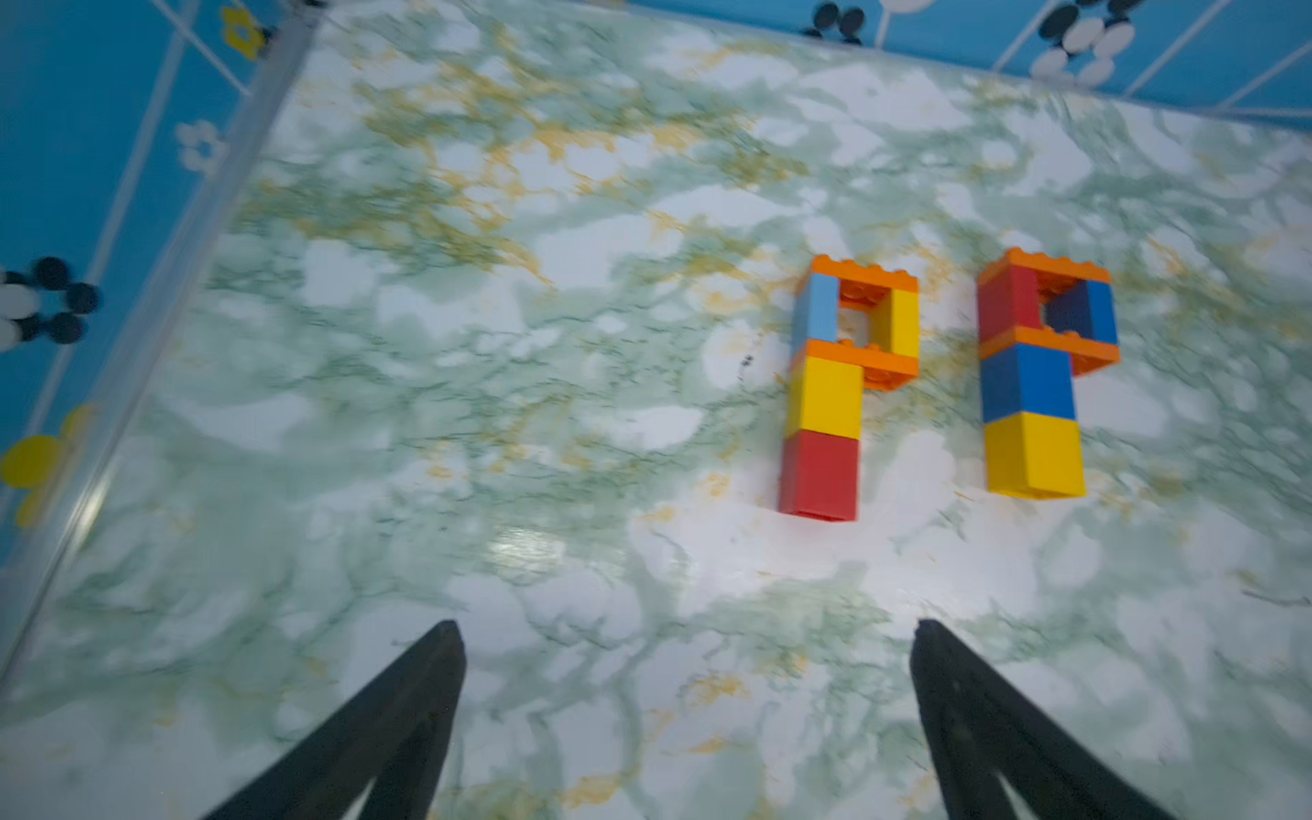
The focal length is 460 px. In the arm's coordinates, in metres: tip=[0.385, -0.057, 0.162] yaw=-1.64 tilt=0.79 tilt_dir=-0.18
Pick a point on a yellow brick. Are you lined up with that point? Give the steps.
Yellow brick: at (1032, 445)
Where the gripper would land if it went straight down: (645, 586)
Offset right in the image ≈ 0.203 m
Offset up in the image ≈ 0.064 m
Image right, in the arm's axes = (cos(yaw), sin(yaw)) = (cos(-1.64), sin(-1.64)) = (-0.069, -0.998)
Image up, in the arm's axes = (-sin(yaw), cos(yaw)) = (0.998, -0.069)
Move = offset right * image right + offset up * image up = 0.203 * (-0.069, -0.998) + 0.064 * (0.998, -0.069) = (0.050, -0.207) m
Target = tip + move = (0.385, -0.057) + (0.050, -0.207) = (0.435, -0.264) m
Distance to move = sqrt(0.050^2 + (-0.207)^2) = 0.213 m
Lined up (within 0.02 m)? 0.213 >= 0.02, so no
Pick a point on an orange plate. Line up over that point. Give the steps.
Orange plate: at (890, 368)
Where the gripper would land if it went straight down: (645, 586)
Offset right in the image ≈ 0.131 m
Offset up in the image ≈ 0.104 m
Image right, in the arm's axes = (cos(yaw), sin(yaw)) = (cos(-1.64), sin(-1.64)) = (-0.069, -0.998)
Image up, in the arm's axes = (-sin(yaw), cos(yaw)) = (0.998, -0.069)
Move = offset right * image right + offset up * image up = 0.131 * (-0.069, -0.998) + 0.104 * (0.998, -0.069) = (0.095, -0.138) m
Target = tip + move = (0.385, -0.057) + (0.095, -0.138) = (0.480, -0.195) m
Distance to move = sqrt(0.095^2 + (-0.138)^2) = 0.168 m
Lined up already (within 0.02 m)? 0.168 >= 0.02, so no
